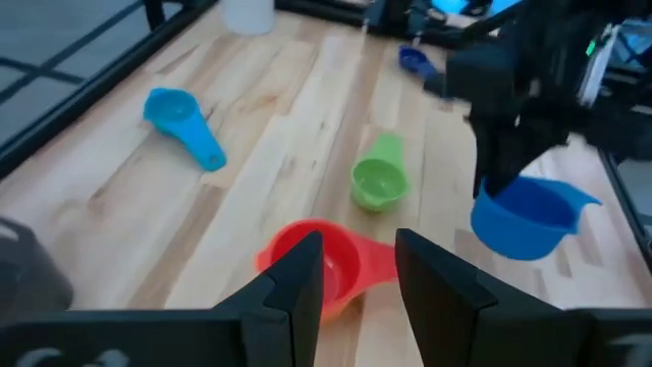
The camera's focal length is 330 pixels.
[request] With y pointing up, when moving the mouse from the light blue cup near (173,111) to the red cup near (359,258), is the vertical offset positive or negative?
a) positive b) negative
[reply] b) negative
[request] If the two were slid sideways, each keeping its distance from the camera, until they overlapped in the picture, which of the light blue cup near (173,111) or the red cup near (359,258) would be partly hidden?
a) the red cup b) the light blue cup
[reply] b) the light blue cup
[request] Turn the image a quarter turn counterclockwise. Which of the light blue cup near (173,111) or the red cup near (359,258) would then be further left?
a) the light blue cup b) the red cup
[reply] a) the light blue cup
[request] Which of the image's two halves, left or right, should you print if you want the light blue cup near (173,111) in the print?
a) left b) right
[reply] a) left
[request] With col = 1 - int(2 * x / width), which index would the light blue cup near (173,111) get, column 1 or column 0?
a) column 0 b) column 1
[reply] b) column 1
